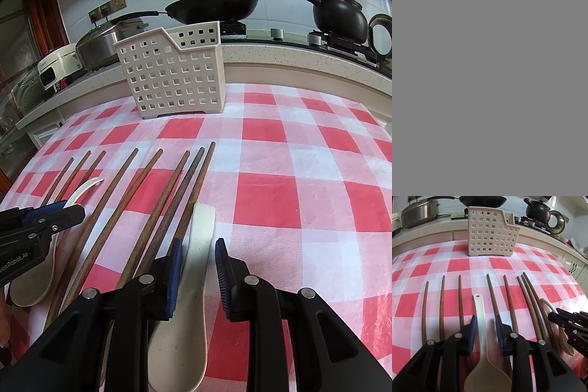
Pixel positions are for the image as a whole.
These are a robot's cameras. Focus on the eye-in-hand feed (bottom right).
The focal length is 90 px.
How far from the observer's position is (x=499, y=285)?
0.634ft

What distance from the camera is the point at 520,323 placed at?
0.14 metres

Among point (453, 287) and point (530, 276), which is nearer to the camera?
point (453, 287)

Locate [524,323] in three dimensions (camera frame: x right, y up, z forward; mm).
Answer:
(59, -49, 146)

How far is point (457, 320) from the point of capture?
0.13 m

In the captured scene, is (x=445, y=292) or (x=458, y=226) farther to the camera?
(x=458, y=226)

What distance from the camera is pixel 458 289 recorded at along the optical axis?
17.1cm

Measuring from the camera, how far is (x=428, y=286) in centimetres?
16.6

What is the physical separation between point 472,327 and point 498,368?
72mm

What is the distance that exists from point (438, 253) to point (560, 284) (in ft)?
1.39

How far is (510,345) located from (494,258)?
9.53 inches

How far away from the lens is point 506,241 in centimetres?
23.7

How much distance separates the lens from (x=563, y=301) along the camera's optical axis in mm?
194

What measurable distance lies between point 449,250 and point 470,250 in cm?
9.5

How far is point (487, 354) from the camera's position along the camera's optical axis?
10.5 cm

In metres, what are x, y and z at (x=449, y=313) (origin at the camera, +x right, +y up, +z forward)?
(-0.065, -0.032, 0.139)

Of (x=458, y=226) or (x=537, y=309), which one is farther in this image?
(x=458, y=226)
